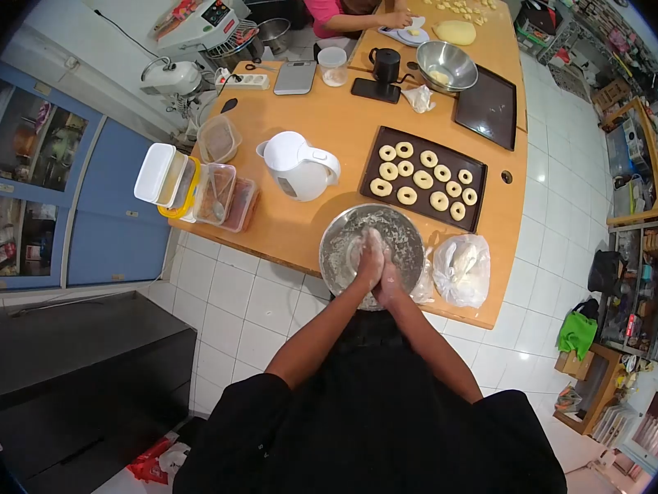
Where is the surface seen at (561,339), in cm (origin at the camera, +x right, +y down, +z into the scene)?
(169.3, 65.2, 115.8)

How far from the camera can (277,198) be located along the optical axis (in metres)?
0.762

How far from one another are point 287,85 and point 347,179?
0.412m

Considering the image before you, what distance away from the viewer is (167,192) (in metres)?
0.548

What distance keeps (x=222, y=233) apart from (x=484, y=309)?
87.6 cm

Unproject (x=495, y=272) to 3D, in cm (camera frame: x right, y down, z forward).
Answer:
(51.8, 7.4, 66.3)

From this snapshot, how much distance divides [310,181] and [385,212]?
0.226 metres

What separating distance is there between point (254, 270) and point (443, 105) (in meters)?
1.317

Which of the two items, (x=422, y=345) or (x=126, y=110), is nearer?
(x=422, y=345)

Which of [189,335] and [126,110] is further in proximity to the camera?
[189,335]

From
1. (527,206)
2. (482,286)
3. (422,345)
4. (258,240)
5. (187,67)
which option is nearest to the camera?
(422,345)

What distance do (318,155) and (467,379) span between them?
0.543 m

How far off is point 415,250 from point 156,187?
2.239 feet

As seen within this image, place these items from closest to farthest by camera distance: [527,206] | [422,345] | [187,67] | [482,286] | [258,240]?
[422,345], [482,286], [258,240], [187,67], [527,206]

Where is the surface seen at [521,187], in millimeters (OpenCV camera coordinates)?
(670, -214, 676)

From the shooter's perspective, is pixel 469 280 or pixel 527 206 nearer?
pixel 469 280

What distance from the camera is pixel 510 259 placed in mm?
667

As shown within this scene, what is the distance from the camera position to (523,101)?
0.658 m

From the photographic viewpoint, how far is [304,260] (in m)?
0.747

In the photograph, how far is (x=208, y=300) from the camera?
154.5 cm

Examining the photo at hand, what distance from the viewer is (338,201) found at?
0.735 m

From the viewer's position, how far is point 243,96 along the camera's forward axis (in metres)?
0.794

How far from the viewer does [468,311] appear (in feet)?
2.173
